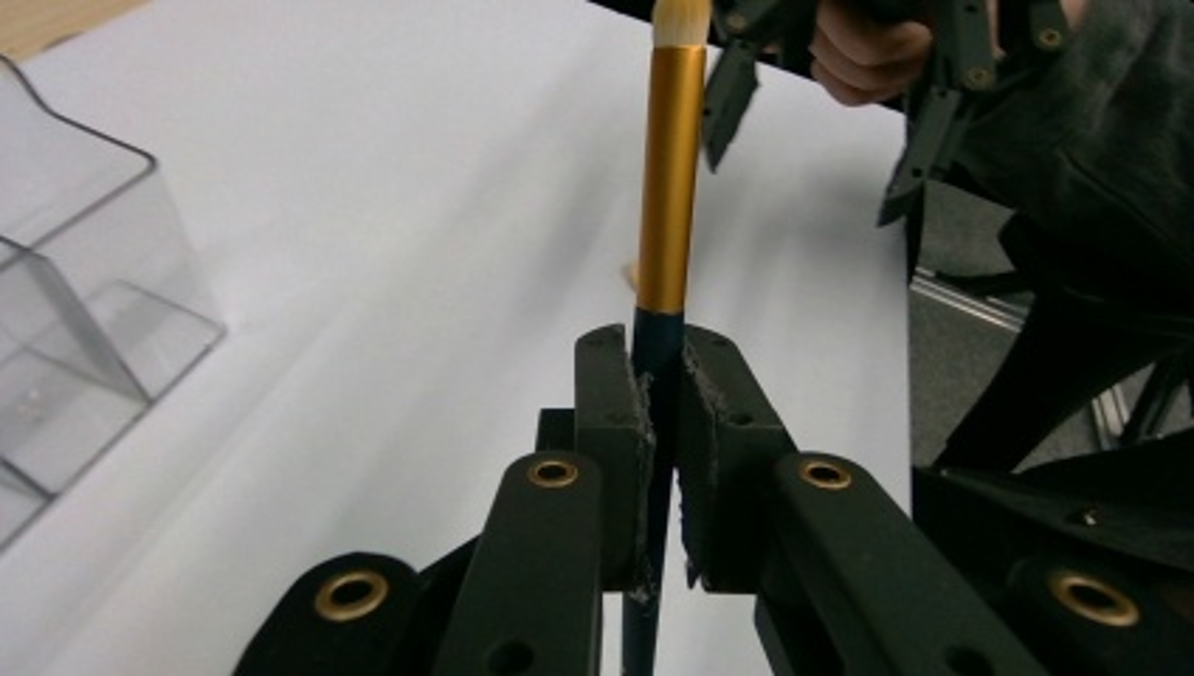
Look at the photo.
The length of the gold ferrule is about 37 millimeters.
